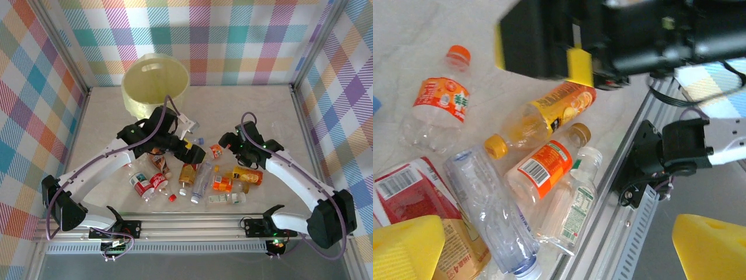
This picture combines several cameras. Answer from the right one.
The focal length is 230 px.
> I'm trying to figure out if the spot at (707, 115) or the spot at (609, 223) is closer to the camera. Which?
the spot at (609, 223)
> I'm trying to figure out if the spot at (676, 166) or the spot at (405, 136) is closer to the camera. Which?
the spot at (405, 136)
> I'm trying to figure out if the spot at (431, 97) or the spot at (717, 257) is closer to the camera. Which?
the spot at (717, 257)
> Camera distance of the spot at (401, 237), in centimetres? No need to be exact. Don't use digits.
seven centimetres
